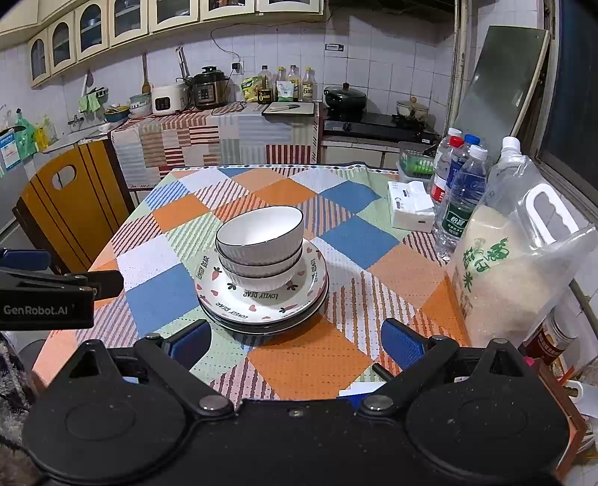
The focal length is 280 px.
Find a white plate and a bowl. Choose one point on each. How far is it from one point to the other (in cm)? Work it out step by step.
White plate: pixel (231, 303), depth ~ 36.6 cm
Bowl: pixel (273, 225), depth ~ 35.4 cm
Difference across the image ~ 11.6 cm
Depth difference = 36.6 - 35.4 = 1.2 cm
Distance = sqrt(difference across the image**2 + depth difference**2) = sqrt(11.6**2 + 1.2**2) = 11.7 cm
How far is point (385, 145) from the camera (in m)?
1.457
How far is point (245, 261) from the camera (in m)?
0.317
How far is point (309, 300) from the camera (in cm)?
34.8
